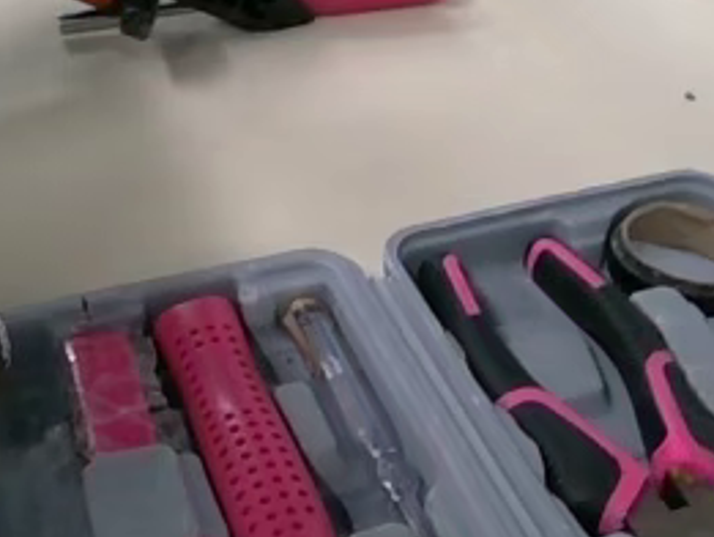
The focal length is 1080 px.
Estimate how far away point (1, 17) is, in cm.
46.2
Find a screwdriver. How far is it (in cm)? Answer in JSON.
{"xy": [315, 335], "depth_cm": 28.9}
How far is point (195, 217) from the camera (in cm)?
35.2
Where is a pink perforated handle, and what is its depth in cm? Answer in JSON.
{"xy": [261, 480], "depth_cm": 24.7}
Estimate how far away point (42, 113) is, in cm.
40.0
